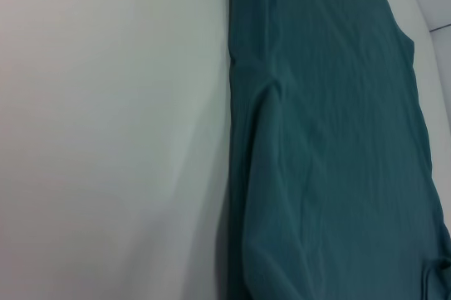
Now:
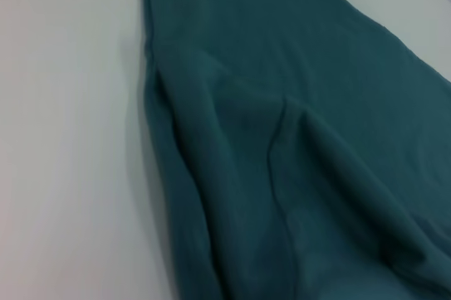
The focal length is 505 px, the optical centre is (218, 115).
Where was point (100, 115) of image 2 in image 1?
out of view
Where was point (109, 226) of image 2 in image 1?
[205, 8]
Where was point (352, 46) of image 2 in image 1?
out of view
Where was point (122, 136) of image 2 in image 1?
out of view
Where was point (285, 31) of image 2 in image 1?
out of view
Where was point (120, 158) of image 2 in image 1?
out of view
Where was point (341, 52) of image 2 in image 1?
out of view
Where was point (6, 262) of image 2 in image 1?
out of view
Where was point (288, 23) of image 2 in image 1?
out of view
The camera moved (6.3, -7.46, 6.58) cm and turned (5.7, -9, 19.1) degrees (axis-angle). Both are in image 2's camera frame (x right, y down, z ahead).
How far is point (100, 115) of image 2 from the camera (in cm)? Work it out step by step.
In image 1: out of view, so can't triangulate
Estimated depth ≈ 22.9 cm
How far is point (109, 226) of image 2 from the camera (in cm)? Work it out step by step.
In image 1: (205, 8)
Lens distortion: small
With the camera's turn undone = (205, 8) rotated by (-5.7, 9, -19.1) degrees = (257, 55)
Disparity in y = 55 - 226 = -171 px
Pixels from centre = 55 - 115 = -60 px
Depth = (focal length × move down - pixels from centre × move ahead) / disparity = (505 × (-7.46) - (-60) × 6.58) / (-171) = (-3767.3 - (-394.8)) / (-171) = -3372.5 / (-171) = 19.7 cm
